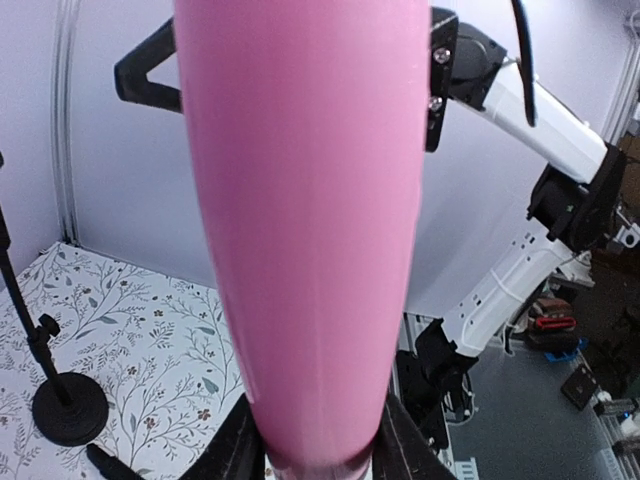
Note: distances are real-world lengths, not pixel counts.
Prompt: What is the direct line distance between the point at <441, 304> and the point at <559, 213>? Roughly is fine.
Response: Around 40 centimetres, point to point.

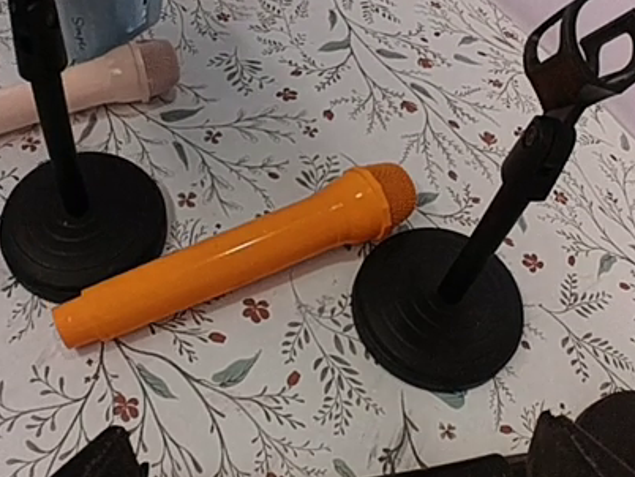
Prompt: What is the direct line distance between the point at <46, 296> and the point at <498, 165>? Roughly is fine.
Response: Around 35 centimetres, point to point.

